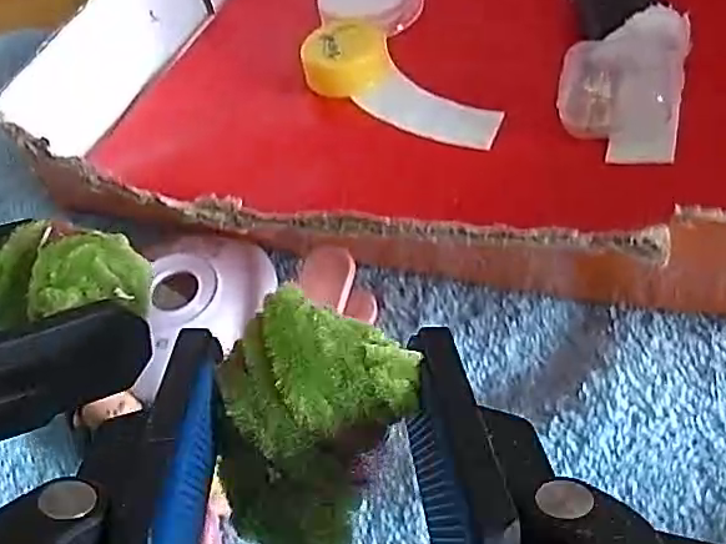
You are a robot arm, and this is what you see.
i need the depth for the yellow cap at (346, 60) 25.5 centimetres
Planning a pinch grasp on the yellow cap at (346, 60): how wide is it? 2.9 centimetres
